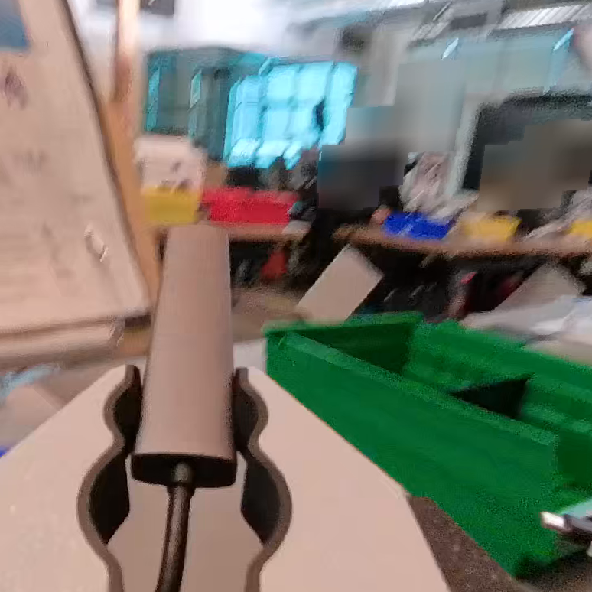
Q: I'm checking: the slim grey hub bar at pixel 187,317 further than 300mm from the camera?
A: no
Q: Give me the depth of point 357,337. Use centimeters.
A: 65.5
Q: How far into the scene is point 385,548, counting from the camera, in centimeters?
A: 8.4
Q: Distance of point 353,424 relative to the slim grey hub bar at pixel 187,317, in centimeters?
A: 35.8
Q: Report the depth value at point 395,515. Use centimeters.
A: 9.1
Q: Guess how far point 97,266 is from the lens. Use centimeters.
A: 50.7
